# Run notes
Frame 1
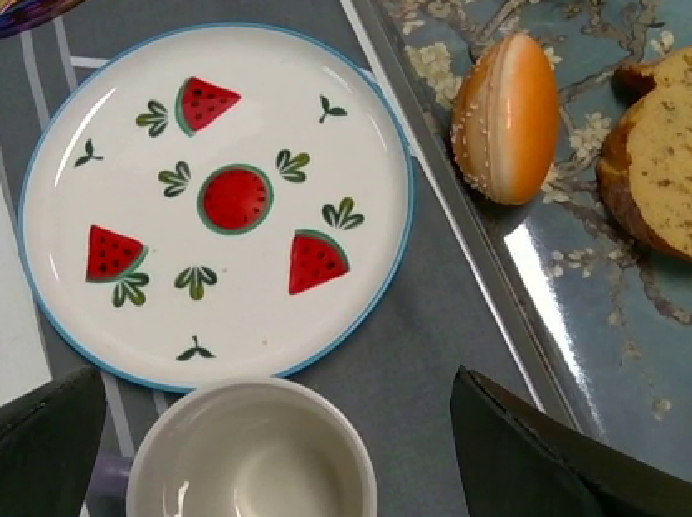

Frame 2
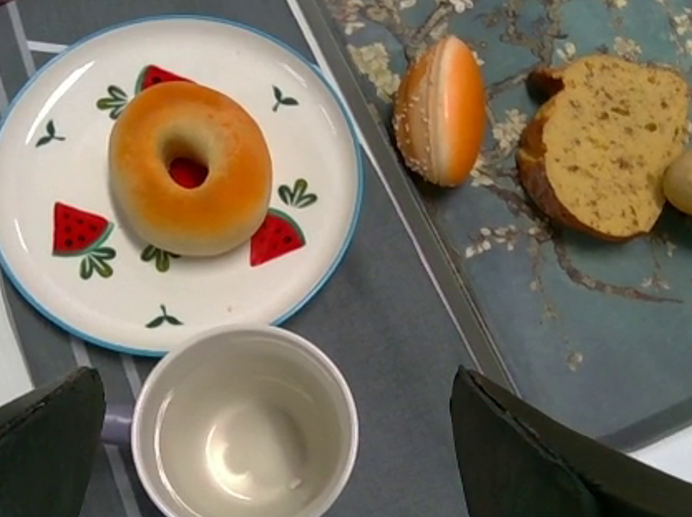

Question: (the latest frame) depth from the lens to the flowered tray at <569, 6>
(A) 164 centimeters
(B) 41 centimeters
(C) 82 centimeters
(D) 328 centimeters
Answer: B

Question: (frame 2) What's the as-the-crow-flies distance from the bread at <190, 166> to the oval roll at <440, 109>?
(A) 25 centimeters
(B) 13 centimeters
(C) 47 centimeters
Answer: B

